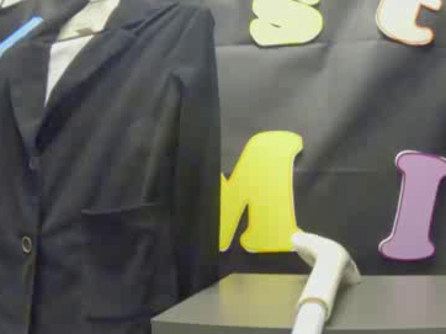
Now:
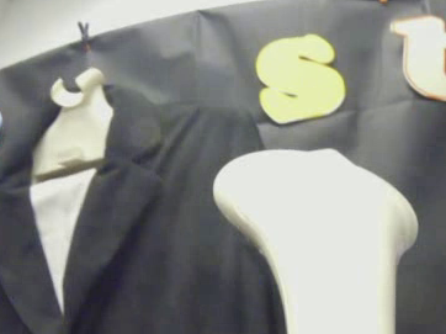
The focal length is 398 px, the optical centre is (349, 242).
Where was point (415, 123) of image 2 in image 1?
[378, 59]
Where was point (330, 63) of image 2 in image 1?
[315, 5]
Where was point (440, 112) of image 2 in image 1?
[403, 54]
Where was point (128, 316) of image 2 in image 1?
[82, 118]
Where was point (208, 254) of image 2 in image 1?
[156, 84]
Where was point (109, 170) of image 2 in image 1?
[103, 32]
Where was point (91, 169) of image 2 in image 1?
[93, 35]
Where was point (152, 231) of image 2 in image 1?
[117, 68]
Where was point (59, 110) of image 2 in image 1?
[87, 2]
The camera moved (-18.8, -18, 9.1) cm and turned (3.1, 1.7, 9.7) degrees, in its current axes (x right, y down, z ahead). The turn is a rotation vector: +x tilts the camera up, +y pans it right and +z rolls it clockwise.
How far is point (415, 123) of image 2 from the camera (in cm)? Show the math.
Same point in image 1: (378, 59)
Lens distortion: too large to triangulate
Depth ≈ 84.7 cm
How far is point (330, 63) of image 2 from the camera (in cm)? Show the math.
Same point in image 1: (315, 5)
Lens distortion: too large to triangulate
Depth ≈ 84.3 cm
